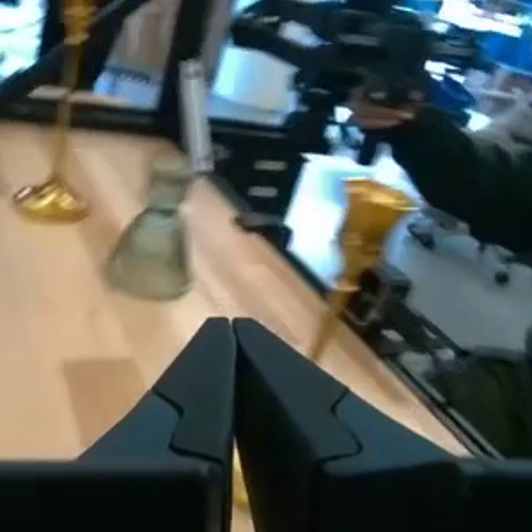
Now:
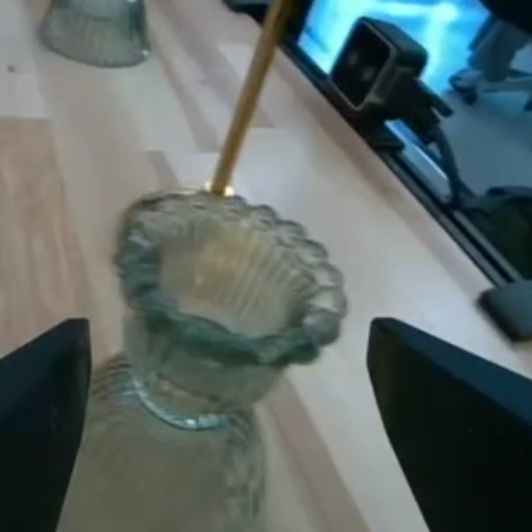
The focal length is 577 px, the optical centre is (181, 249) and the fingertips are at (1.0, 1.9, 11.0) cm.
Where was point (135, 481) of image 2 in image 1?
out of view
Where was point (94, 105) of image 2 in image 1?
[160, 338]
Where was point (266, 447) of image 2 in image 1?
out of view
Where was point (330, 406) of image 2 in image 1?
out of view
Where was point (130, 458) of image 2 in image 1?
out of view
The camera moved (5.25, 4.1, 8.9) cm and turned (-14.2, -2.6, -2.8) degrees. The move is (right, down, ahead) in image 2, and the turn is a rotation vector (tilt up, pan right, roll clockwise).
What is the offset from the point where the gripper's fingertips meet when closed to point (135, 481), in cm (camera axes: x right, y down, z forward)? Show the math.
Match in image 1: out of view, so can't triangulate
Depth by eye: about 16.0 cm
Right of the camera = (x - centre x) * depth / focal length = (135 - 181) * 16.0 / 577 = -1.3 cm
Down from the camera = (y - centre y) * depth / focal length = (481 - 249) * 16.0 / 577 = 6.4 cm
From the fingertips = (right, down, depth) - fingertips = (-1.3, 6.4, 16.0) - (1.0, 1.9, 11.0) = (-2.3, 4.5, 5.0) cm
Between the fingers? no
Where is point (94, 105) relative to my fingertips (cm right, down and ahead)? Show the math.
Match in image 1: (160, 338)
Lens distortion: small
Corrected for the turn = (160, 338) rotated by (14.2, 2.6, 2.8) degrees = (186, 194)
Shift in x = 186 - 94 = 92 px
Pixels from centre = 186 - 181 = 5 px
Depth = (focal length * move right - pixels from centre * move ahead) / shift = (577 * 5.25 - 5 * 8.9) / 92 = (3029.25 - 44.5) / 92 = 2984.75 / 92 = 32.4 cm
Right of the camera = (x - centre x) * depth / focal length = (94 - 181) * 32.4 / 577 = -4.9 cm
Down from the camera = (y - centre y) * depth / focal length = (105 - 249) * 32.4 / 577 = -8.1 cm
From the fingertips = (right, down, depth) - fingertips = (-4.9, -8.1, 32.4) - (1.0, 1.9, 11.0) = (-5.9, -10.0, 21.4) cm
Between the fingers? no
